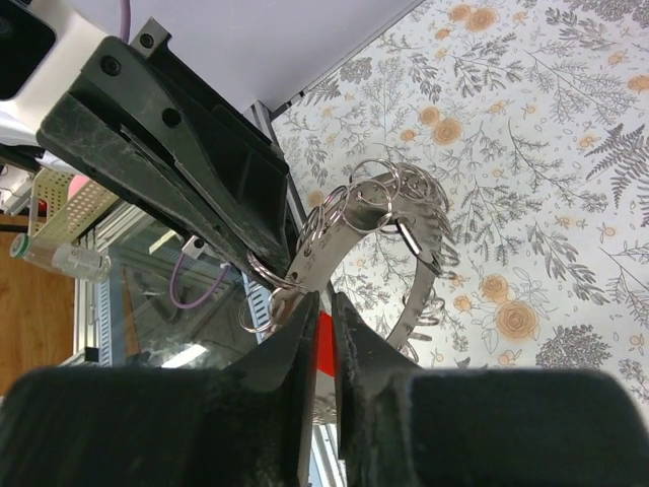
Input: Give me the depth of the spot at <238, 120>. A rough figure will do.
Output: Around 20cm.
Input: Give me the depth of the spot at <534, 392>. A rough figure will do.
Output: Around 3cm.
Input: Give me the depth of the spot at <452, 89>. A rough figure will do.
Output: Around 55cm.
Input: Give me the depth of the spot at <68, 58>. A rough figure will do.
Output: Around 18cm.
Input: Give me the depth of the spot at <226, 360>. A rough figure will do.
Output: Around 60cm.
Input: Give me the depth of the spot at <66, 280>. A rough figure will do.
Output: Around 202cm.
